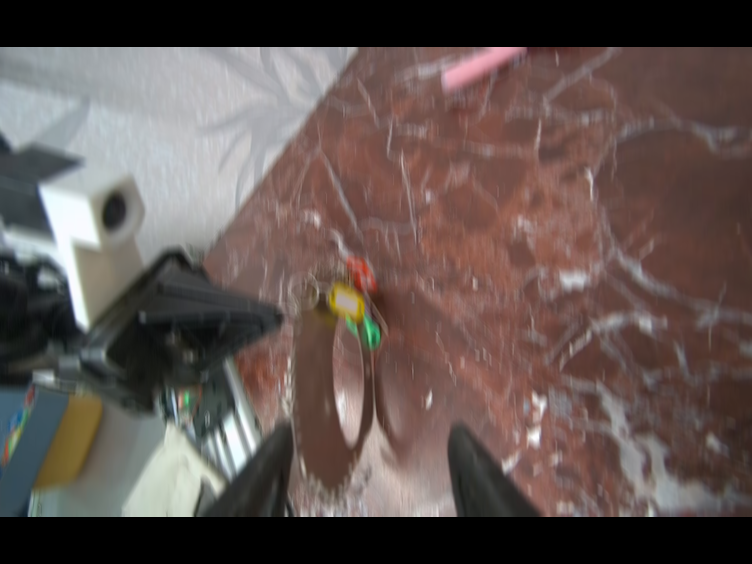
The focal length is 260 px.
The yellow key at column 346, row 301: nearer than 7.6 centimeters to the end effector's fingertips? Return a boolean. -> False
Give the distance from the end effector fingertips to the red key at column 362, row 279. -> approx 19.4 centimeters
